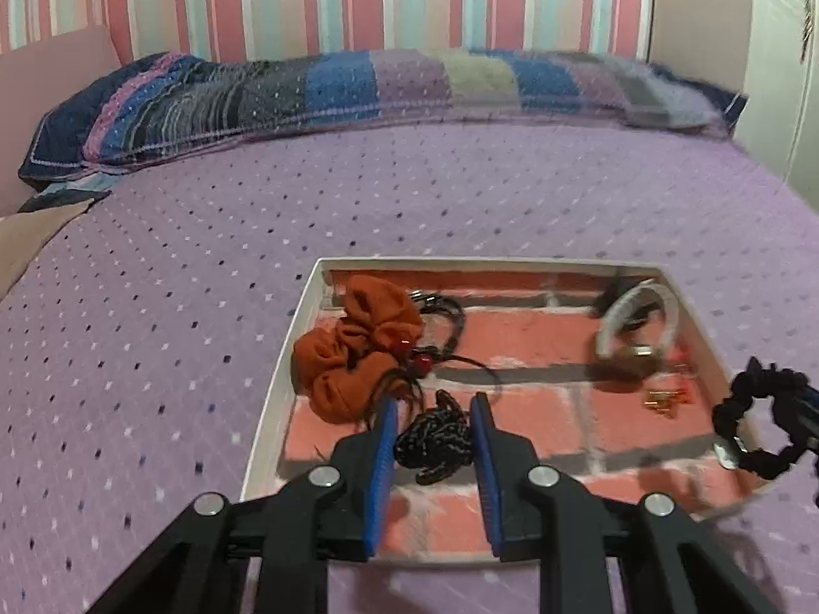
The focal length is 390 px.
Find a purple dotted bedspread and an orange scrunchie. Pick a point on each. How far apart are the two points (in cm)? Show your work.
Purple dotted bedspread: pixel (108, 393), depth ~ 25.0 cm
Orange scrunchie: pixel (341, 365), depth ~ 24.6 cm
Gap across the image ~ 23.5 cm
Depth gap = 25.0 - 24.6 = 0.4 cm
Total distance = sqrt(gap across the image**2 + depth gap**2) = sqrt(23.5**2 + 0.4**2) = 23.5 cm
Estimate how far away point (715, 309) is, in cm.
33.1
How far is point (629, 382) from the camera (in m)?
0.268
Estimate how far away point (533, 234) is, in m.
0.425
